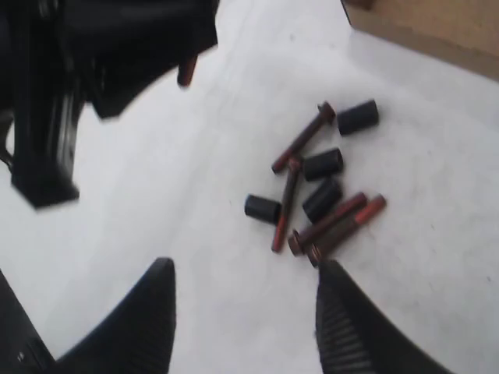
Q1. Give the 3D distance separating the loose sleeves at (323, 164) and the loose bolts at (300, 140). I need it in cm. Round it. Tell me briefly.
A1. Roughly 3 cm in a straight line.

Q2. Estimate the actual length of the loose sleeves. I need it in cm. Round it. Tell me briefly.
A2. I make the loose sleeves about 4 cm.

Q3. Looking at the picture, what's the actual width of the loose sleeves? I need it in cm. Round it. Tell me briefly.
A3. Approximately 2 cm.

Q4. Depth of the loose bolts from the viewer? I need it in cm. Round it. Tell me briefly.
A4. It's about 34 cm away.

